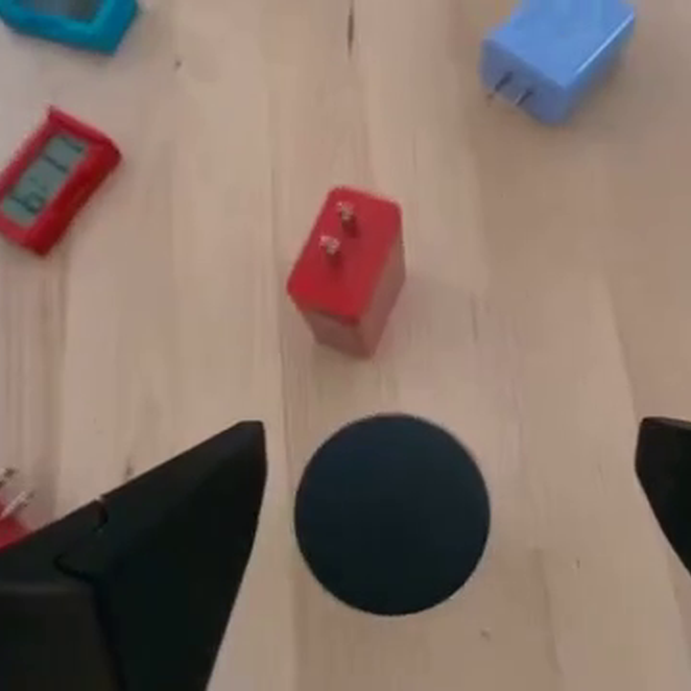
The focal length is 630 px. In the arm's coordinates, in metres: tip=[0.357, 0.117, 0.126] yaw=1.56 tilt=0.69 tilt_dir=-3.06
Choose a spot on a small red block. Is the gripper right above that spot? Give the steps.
Small red block: pixel (348, 271)
Where the gripper would land: (460, 478)
Gap right in the image ≈ -0.036 m
Gap up in the image ≈ 0.076 m
Image right, in the arm's axes = (cos(yaw), sin(yaw)) = (cos(1.56), sin(1.56)) = (0.011, 1.000)
Image up, in the arm's axes = (-sin(yaw), cos(yaw)) = (-1.000, 0.011)
Move = gap right * image right + gap up * image up = -0.036 * (0.011, 1.000) + 0.076 * (-1.000, 0.011) = (-0.076, -0.035) m
Goal = tip + move = (0.357, 0.117) + (-0.076, -0.035) = (0.281, 0.082) m
Distance to move = sqrt((-0.076)^2 + (-0.035)^2) = 0.084 m
Lined up (within 0.02 m)? 0.084 >= 0.02, so no
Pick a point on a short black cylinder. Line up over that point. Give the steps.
Short black cylinder: pixel (390, 511)
Where the gripper would land: (460, 478)
Gap right in the image ≈ -0.016 m
Gap up in the image ≈ -0.007 m
Image right, in the arm's axes = (cos(yaw), sin(yaw)) = (cos(1.56), sin(1.56)) = (0.011, 1.000)
Image up, in the arm's axes = (-sin(yaw), cos(yaw)) = (-1.000, 0.011)
Move = gap right * image right + gap up * image up = -0.016 * (0.011, 1.000) + (-0.007) * (-1.000, 0.011) = (0.007, -0.016) m
Goal = tip + move = (0.357, 0.117) + (0.007, -0.016) = (0.364, 0.101) m
Distance to move = sqrt(0.007^2 + (-0.016)^2) = 0.017 m
Already lined up (within 0.02 m)? 0.017 < 0.02, so yes
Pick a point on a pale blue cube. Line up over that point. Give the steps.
Pale blue cube: pixel (557, 56)
Where the gripper would land: (460, 478)
Gap right in the image ≈ 0.048 m
Gap up in the image ≈ 0.189 m
Image right, in the arm's axes = (cos(yaw), sin(yaw)) = (cos(1.56), sin(1.56)) = (0.011, 1.000)
Image up, in the arm's axes = (-sin(yaw), cos(yaw)) = (-1.000, 0.011)
Move = gap right * image right + gap up * image up = 0.048 * (0.011, 1.000) + 0.189 * (-1.000, 0.011) = (-0.188, 0.050) m
Goal = tip + move = (0.357, 0.117) + (-0.188, 0.050) = (0.169, 0.167) m
Distance to move = sqrt((-0.188)^2 + 0.050^2) = 0.195 m
Already lined up (within 0.02 m)? 0.195 >= 0.02, so no
